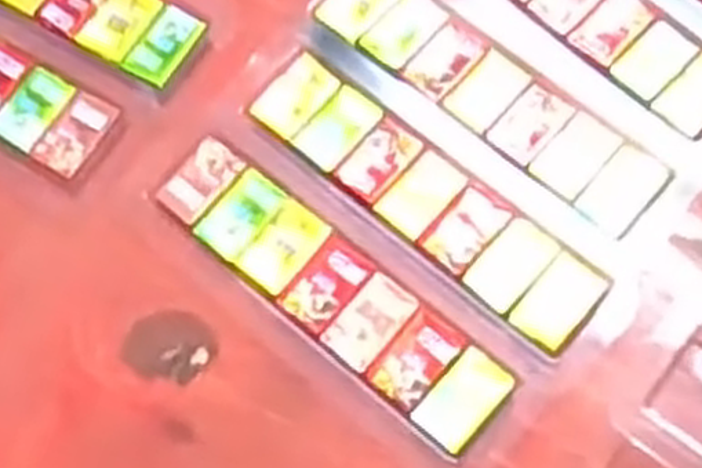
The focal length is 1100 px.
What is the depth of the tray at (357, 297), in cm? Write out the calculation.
Opposite edges: (175, 169), (488, 421)
Physical size ≈ 11.5 cm
Size in pixels = √((488 - 175)² + (421 - 169)²) = 402 px
Depth = focal length · physical size / size in pixels = 1100 · 11.5 / 402 = 31.5 cm
